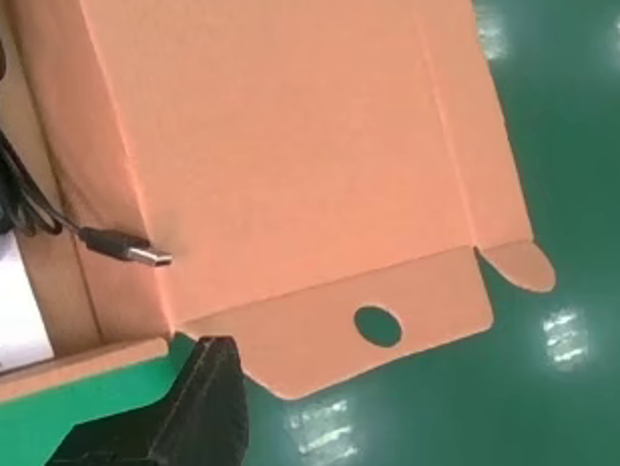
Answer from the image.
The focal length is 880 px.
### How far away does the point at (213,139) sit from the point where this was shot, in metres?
Roughly 0.359 m from the viewpoint.

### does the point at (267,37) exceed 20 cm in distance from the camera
yes

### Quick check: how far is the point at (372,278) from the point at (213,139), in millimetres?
~90 mm

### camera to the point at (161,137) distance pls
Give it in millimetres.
The camera is 348 mm from the point at (161,137).

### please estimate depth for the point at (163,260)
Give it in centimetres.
About 33.2 cm from the camera.

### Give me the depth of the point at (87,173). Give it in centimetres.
Around 36.3 cm.

